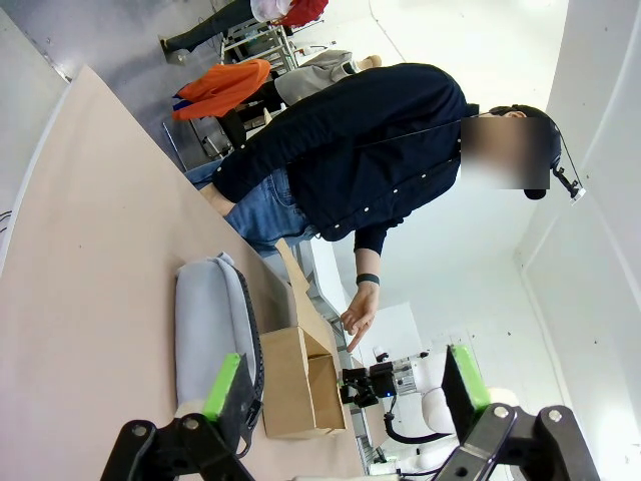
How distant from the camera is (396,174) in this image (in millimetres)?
815

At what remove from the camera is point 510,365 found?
3.041m

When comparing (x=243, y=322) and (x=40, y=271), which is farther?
(x=243, y=322)

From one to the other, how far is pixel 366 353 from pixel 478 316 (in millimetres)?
1510

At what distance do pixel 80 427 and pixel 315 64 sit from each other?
2.540 m

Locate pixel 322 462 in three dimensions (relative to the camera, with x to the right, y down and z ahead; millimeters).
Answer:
(3, 493, 730)

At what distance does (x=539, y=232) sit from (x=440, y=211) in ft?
3.346

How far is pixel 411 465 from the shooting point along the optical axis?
184.9 cm

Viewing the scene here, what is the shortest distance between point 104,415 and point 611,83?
2.464 metres

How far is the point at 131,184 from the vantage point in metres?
0.400

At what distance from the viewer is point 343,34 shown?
287.2 cm

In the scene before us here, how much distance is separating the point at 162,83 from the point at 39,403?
2.509m

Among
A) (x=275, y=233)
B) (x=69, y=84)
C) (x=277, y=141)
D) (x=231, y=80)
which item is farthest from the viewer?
(x=231, y=80)

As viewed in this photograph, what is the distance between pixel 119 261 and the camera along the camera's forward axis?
13.49 inches

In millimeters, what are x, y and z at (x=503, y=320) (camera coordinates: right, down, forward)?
(1802, 729, 3235)

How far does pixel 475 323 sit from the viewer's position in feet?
10.869

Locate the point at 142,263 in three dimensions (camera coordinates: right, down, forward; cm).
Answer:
(-20.4, 1.9, 38.3)

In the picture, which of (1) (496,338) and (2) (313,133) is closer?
(2) (313,133)

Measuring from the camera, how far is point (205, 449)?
7.8cm

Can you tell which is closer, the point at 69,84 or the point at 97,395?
the point at 97,395

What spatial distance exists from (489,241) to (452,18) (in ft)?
6.473

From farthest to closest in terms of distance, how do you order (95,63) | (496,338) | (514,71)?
(496,338), (514,71), (95,63)

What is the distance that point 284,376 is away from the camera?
58.0cm
